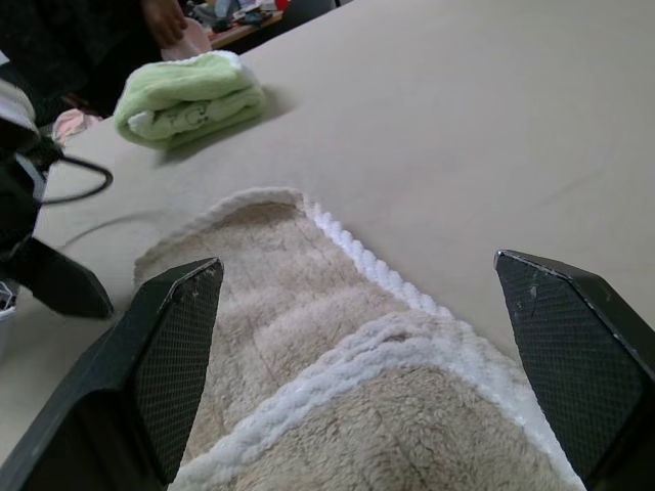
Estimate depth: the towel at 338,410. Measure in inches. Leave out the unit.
5.0
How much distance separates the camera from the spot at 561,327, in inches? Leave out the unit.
2.9
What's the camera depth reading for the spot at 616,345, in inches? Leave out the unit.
2.4
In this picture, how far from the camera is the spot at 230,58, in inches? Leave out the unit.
16.2
